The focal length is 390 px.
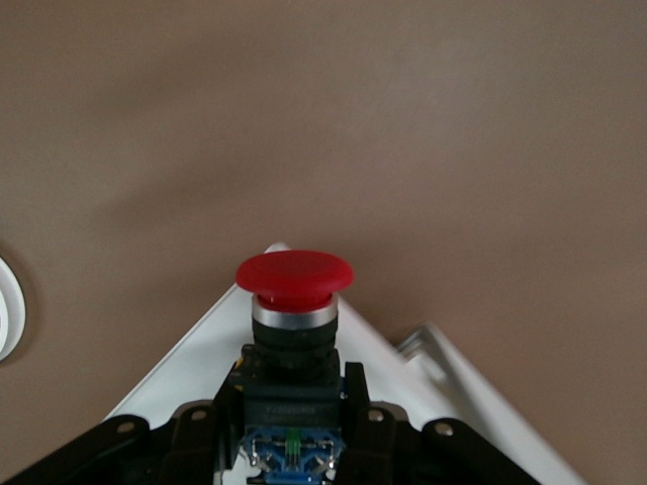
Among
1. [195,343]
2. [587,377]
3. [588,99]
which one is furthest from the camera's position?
[587,377]

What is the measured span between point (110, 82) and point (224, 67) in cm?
11.4

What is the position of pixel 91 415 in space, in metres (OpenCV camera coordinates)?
(-0.266, 0.195, 0.439)

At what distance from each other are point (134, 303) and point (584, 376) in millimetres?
478

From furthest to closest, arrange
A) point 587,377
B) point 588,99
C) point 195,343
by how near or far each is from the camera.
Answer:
point 587,377 → point 588,99 → point 195,343

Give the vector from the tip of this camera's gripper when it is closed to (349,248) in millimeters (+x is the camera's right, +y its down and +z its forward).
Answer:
(34, -56, 228)

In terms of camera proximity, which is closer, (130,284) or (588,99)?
(588,99)

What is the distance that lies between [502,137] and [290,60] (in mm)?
212

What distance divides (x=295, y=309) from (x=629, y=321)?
41.3cm

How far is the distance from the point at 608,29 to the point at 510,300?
261 mm

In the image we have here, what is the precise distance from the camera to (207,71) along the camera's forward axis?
36.9 cm

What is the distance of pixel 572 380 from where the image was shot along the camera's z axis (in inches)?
15.91

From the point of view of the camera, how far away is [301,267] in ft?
0.46

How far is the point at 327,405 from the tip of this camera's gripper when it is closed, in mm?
35

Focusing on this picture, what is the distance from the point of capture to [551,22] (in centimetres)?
34.6

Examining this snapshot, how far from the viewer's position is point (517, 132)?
0.36 meters

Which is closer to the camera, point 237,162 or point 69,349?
point 237,162

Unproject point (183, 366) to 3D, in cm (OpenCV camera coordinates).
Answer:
(-9.4, 8.1, 25.6)

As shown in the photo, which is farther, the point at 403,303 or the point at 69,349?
the point at 69,349

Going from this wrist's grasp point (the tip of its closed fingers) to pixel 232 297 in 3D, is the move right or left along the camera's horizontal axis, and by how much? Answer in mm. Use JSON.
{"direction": "left", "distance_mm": 48}

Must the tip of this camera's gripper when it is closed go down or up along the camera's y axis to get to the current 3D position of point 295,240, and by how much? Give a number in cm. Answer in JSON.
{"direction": "up", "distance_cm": 6.3}

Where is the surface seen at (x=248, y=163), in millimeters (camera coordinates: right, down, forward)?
(-76, -79, 382)

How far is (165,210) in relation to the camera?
1.294ft

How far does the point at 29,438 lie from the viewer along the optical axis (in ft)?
1.47

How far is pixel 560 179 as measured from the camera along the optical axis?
1.213ft

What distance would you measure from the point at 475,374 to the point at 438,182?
0.20 meters

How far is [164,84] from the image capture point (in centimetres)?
37.3
